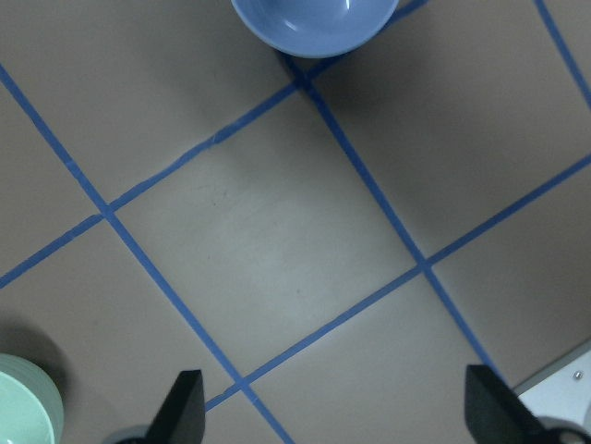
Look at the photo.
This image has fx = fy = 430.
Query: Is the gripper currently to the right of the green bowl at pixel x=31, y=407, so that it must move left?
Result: yes
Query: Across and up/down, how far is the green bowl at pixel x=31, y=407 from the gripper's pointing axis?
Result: left by 277 millimetres; down by 152 millimetres
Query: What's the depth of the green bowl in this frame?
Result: about 421 millimetres
